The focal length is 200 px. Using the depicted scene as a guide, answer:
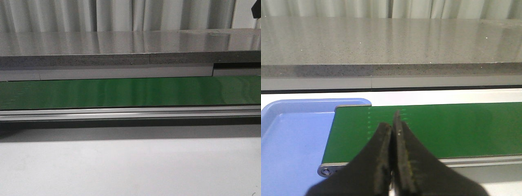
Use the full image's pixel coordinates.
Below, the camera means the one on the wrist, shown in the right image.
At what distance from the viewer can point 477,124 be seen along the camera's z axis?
39.7cm

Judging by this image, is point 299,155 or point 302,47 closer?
point 299,155

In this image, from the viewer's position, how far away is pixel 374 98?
23.26 inches

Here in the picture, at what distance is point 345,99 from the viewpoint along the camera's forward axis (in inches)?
20.83

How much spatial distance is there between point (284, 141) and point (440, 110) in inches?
13.59

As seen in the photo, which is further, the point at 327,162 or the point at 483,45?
the point at 483,45

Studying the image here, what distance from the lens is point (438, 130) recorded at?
38.0 cm

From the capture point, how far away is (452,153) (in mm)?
333

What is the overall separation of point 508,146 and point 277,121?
503 mm

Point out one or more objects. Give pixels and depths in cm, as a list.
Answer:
- belt (444, 127): 38.9 cm
- blue tray (294, 143): 43.0 cm

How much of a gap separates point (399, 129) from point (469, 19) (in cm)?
113.8

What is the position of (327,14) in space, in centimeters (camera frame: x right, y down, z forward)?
(-36.5, -41.9, 113.0)

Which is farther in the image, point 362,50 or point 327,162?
point 362,50

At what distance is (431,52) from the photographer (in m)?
0.670

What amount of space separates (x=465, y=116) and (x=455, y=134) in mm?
66

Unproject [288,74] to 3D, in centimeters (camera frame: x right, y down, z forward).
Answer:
(-29.4, -4.1, 57.1)

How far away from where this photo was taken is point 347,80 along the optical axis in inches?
23.79

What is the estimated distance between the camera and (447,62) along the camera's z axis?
59.3 centimetres
